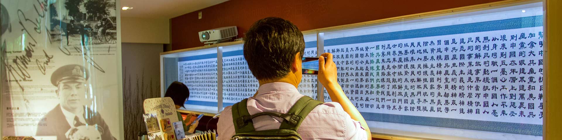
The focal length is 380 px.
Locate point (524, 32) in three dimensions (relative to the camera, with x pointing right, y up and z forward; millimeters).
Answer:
(1315, 203, 2062)

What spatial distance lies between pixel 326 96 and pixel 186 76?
8.58 feet

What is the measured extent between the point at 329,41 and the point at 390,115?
799 mm

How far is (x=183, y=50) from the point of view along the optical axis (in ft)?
16.2

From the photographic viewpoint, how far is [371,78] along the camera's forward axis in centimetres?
278

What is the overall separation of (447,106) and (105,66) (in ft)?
6.47

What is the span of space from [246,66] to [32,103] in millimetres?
2355

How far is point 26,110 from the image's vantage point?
5.92 feet

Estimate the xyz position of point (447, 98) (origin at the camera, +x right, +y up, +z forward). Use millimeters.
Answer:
(1034, -179, 2371)

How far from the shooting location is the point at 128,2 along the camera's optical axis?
465 centimetres

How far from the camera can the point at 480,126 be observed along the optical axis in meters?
2.25

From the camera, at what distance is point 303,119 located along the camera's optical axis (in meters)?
0.89

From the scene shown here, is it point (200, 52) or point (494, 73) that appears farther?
point (200, 52)

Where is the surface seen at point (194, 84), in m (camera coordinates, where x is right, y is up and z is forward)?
(-1.12, -0.19, 4.97)

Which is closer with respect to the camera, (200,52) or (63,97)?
(63,97)

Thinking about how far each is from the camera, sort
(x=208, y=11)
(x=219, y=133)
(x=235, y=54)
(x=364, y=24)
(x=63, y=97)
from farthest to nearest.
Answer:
1. (x=208, y=11)
2. (x=235, y=54)
3. (x=364, y=24)
4. (x=63, y=97)
5. (x=219, y=133)

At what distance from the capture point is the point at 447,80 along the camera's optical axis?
2359 millimetres

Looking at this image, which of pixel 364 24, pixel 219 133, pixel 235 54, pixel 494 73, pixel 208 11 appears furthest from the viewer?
pixel 208 11

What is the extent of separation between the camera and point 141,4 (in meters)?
4.82

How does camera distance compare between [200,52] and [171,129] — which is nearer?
[171,129]

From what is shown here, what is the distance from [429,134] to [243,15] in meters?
2.73

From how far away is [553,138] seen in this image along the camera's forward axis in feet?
4.61

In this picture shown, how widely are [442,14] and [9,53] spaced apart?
233 cm
